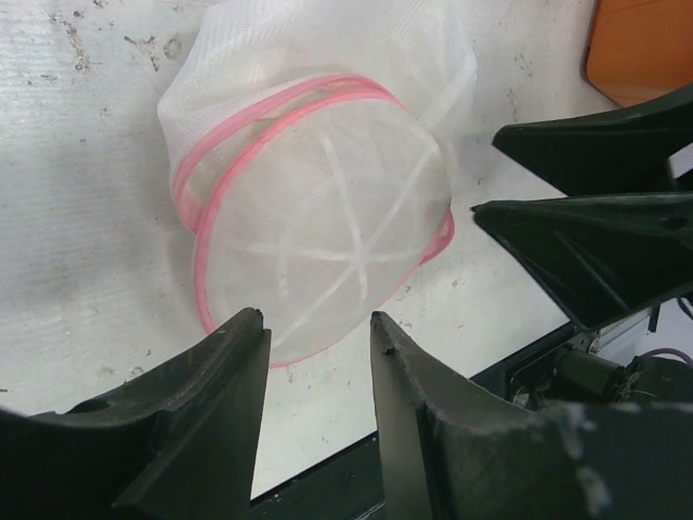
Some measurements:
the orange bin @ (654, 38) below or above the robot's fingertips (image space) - Above.
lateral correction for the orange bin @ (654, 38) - Right.
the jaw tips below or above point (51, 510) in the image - Above.
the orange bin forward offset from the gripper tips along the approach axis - 11.3 inches.
